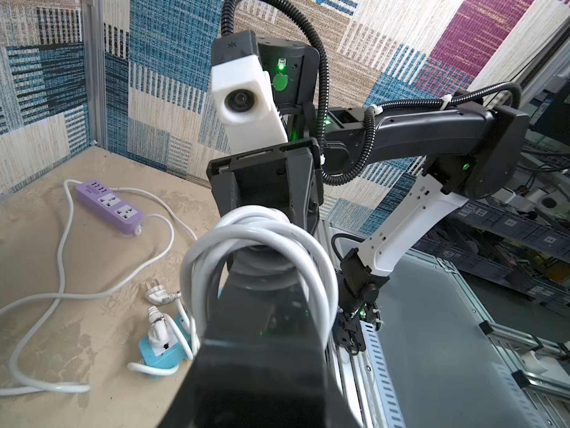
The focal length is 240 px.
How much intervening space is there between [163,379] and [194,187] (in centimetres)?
47.4

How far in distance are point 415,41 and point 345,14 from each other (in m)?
0.18

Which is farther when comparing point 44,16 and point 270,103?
point 44,16

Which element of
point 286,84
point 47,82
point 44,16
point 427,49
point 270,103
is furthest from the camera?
point 427,49

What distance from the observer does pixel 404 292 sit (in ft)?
2.44

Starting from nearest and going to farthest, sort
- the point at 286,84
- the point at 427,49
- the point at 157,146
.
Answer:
the point at 286,84 < the point at 427,49 < the point at 157,146

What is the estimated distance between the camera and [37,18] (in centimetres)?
40.8

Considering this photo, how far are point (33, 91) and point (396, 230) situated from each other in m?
0.79

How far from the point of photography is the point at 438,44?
0.60 meters

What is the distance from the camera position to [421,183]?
1.453ft

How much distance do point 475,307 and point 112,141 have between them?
1233 mm

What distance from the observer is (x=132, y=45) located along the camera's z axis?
55.1 cm

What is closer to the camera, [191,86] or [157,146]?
[191,86]

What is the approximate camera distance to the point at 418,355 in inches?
23.40

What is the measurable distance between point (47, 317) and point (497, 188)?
0.68 meters

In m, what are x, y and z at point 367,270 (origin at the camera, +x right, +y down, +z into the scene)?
(0.164, 0.108, 0.518)

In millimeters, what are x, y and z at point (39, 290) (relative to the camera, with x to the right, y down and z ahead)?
(-395, 116, 344)

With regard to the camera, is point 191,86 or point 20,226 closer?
point 20,226

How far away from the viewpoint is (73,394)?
0.944ft

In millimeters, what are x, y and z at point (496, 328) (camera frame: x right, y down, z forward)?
(584, 300, 761)

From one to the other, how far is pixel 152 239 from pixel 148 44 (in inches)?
17.78

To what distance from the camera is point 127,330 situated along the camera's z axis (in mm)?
365

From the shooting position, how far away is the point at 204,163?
2.419ft
